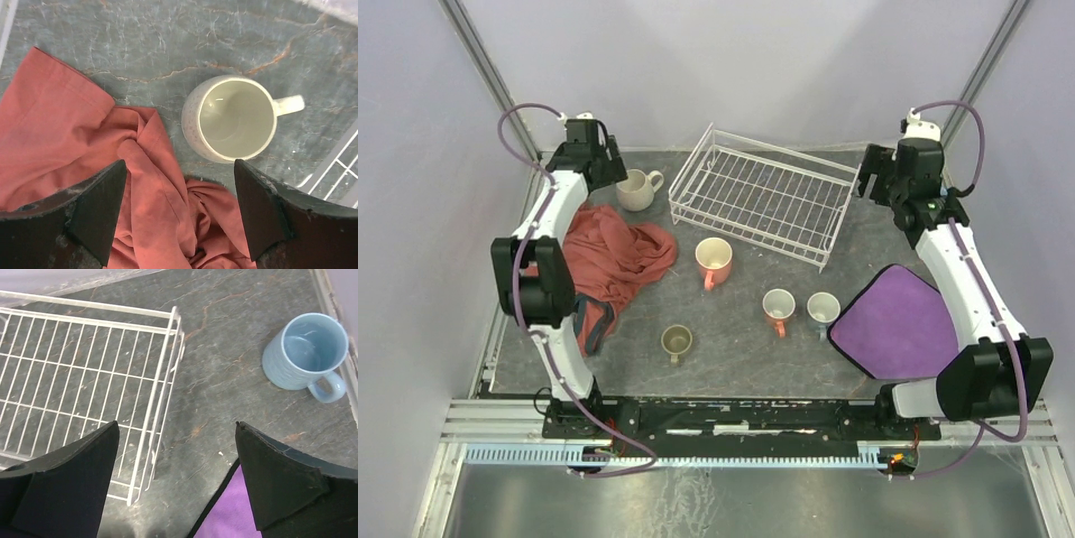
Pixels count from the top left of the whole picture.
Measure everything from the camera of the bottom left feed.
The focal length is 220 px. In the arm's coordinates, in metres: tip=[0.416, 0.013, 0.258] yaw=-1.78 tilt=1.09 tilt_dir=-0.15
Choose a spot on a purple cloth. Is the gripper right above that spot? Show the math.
Purple cloth: pixel (224, 515)
Going straight down, the gripper lands at: (192, 441)
Offset right in the image: about 0.049 m
Offset up in the image: about -0.123 m
Image right, in the arm's axes = (cos(yaw), sin(yaw)) = (cos(-1.78), sin(-1.78)) = (-0.208, -0.978)
Image up, in the arm's axes = (-sin(yaw), cos(yaw)) = (0.978, -0.208)
Move = offset right * image right + offset up * image up = 0.049 * (-0.208, -0.978) + (-0.123) * (0.978, -0.208) = (-0.130, -0.022) m
New position = tip + move = (0.416, 0.013) + (-0.130, -0.022) = (0.286, -0.009) m
Distance to move = sqrt((-0.130)^2 + (-0.022)^2) = 0.132 m
Lined up (within 0.02 m)? 0.132 >= 0.02, so no
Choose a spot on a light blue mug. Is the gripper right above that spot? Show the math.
Light blue mug: pixel (304, 353)
Going straight down, the gripper lands at: (192, 441)
Offset right in the image: about 0.200 m
Offset up in the image: about 0.150 m
Image right, in the arm's axes = (cos(yaw), sin(yaw)) = (cos(-1.78), sin(-1.78)) = (-0.208, -0.978)
Image up, in the arm's axes = (-sin(yaw), cos(yaw)) = (0.978, -0.208)
Move = offset right * image right + offset up * image up = 0.200 * (-0.208, -0.978) + 0.150 * (0.978, -0.208) = (0.105, -0.227) m
New position = tip + move = (0.416, 0.013) + (0.105, -0.227) = (0.521, -0.214) m
Distance to move = sqrt(0.105^2 + (-0.227)^2) = 0.250 m
Lined up (within 0.02 m)? 0.250 >= 0.02, so no
